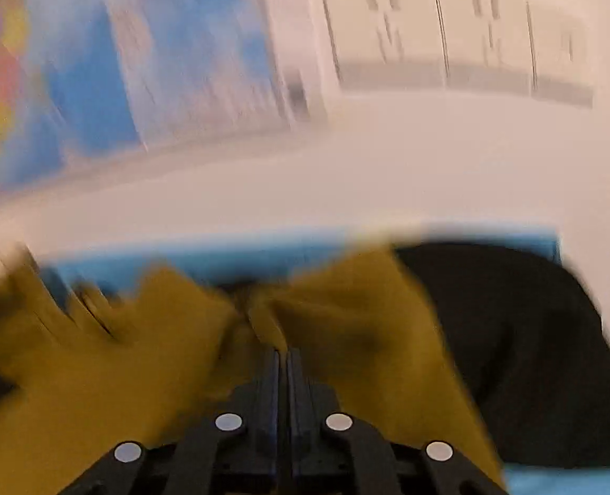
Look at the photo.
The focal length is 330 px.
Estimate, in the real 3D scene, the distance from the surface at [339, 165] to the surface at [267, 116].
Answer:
around 0.068 metres
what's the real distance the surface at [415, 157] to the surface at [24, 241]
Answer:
around 0.478 metres
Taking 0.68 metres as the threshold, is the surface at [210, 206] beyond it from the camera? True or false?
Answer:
false
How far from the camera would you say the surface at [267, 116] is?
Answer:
around 0.240 metres
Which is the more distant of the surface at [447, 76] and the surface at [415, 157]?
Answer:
the surface at [415, 157]
